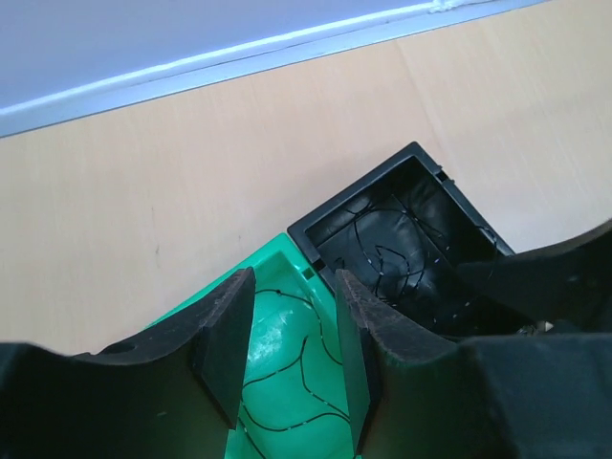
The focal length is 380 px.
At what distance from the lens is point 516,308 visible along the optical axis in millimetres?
246

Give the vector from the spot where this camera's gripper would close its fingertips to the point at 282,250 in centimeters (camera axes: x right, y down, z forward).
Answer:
(-1.3, -0.6, 11.5)

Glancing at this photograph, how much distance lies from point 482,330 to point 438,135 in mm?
188

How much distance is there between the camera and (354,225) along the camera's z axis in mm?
343

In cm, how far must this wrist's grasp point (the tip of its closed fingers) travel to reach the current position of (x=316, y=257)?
11.3

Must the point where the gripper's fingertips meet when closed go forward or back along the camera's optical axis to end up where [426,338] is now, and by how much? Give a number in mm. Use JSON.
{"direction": "back", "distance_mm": 70}

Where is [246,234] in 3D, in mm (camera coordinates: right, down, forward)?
(-58, 0, 347)

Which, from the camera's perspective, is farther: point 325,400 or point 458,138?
point 458,138

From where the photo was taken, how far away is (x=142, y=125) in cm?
37.5

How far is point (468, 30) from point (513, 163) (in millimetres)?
156

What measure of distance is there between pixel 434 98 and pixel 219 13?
8.90 inches

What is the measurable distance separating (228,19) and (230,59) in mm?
42

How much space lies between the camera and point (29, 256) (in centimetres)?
34.6

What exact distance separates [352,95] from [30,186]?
0.332m

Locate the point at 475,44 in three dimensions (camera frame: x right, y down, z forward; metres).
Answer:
(0.177, -0.201, 0.392)

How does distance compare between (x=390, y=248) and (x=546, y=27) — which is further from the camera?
(x=546, y=27)

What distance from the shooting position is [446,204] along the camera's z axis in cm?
28.2

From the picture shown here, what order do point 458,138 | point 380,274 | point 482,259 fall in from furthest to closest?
1. point 458,138
2. point 380,274
3. point 482,259

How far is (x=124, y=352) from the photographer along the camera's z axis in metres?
0.068

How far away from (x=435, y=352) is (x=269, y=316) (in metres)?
0.269

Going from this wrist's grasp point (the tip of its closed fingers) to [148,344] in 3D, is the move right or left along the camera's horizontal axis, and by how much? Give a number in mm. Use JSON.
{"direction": "left", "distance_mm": 26}

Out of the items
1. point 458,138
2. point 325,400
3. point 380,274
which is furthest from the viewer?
point 458,138

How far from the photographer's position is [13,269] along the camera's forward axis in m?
0.343

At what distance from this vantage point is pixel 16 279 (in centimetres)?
34.1

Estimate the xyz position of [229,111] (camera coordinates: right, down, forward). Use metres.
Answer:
(-0.080, -0.125, 0.378)

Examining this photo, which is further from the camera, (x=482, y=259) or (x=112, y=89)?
(x=112, y=89)

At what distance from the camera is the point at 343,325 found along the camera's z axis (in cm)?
11.9
